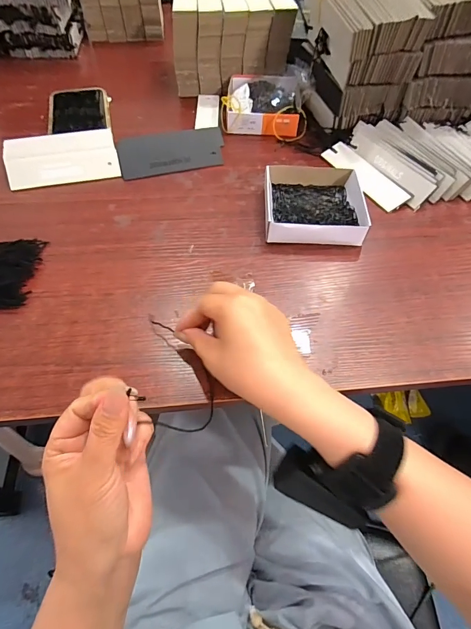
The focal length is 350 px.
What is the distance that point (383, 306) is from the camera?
1.085ft

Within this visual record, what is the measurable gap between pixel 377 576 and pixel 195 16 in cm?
72.1

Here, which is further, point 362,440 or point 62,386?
point 62,386

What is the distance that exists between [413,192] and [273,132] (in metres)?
0.20

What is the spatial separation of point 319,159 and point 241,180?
0.371ft

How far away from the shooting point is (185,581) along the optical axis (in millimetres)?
321

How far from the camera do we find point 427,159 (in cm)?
42.2

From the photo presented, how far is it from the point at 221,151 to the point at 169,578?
0.48 m

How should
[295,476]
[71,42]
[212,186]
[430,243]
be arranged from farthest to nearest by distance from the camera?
[71,42] > [212,186] > [430,243] > [295,476]

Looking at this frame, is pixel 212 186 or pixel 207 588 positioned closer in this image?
pixel 207 588

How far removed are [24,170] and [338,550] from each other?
0.55 metres

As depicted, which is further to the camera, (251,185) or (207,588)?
(251,185)

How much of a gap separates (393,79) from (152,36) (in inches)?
18.61

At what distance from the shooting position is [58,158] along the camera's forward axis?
0.42 m

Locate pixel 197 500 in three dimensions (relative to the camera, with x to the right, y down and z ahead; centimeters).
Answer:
(-3.9, 18.7, 35.6)

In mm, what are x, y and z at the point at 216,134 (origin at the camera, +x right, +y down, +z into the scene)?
(-27, -245, 481)

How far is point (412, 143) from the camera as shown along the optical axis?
1.448 feet

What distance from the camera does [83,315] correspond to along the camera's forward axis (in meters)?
0.32

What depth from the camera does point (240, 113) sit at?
47.3cm

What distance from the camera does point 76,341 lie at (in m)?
0.31

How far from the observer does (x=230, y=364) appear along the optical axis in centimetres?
23.5

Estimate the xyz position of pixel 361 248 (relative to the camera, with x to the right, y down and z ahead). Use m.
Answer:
(0.133, -0.070, 0.372)

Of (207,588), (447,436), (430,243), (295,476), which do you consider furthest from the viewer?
(447,436)
